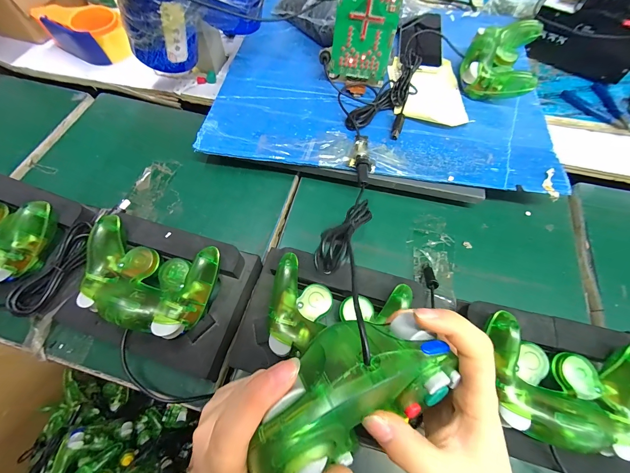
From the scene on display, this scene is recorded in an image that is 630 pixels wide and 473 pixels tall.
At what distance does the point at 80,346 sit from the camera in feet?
1.002

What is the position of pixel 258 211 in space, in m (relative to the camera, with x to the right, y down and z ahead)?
(-0.082, -0.037, 0.388)

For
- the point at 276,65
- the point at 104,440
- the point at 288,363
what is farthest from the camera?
the point at 104,440

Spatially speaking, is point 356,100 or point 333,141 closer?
point 333,141

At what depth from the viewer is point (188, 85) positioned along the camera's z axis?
1.596 feet

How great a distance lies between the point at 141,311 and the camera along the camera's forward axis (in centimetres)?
25.7

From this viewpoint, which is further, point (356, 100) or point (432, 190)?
point (356, 100)

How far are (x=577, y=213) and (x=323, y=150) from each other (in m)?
0.389

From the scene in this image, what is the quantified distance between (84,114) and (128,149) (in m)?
0.123

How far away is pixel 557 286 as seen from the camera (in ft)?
1.130

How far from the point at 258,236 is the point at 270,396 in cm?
26.3

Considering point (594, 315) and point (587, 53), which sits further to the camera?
point (587, 53)

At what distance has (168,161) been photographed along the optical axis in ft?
1.374

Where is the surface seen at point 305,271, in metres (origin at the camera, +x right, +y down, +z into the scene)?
(-0.011, 0.038, 0.293)

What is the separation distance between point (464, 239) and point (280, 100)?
34.6 centimetres

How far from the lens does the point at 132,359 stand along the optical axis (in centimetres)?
29.3

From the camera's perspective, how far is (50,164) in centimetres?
41.6

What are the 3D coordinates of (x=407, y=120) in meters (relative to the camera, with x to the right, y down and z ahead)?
(0.142, -0.179, 0.413)

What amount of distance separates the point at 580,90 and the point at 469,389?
2.081 ft

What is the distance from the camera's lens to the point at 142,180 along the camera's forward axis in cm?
40.5

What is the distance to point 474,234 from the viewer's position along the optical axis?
37.7cm

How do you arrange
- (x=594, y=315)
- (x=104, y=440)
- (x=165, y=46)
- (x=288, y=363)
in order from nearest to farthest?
(x=288, y=363) → (x=594, y=315) → (x=165, y=46) → (x=104, y=440)

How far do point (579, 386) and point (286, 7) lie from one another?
0.702 m
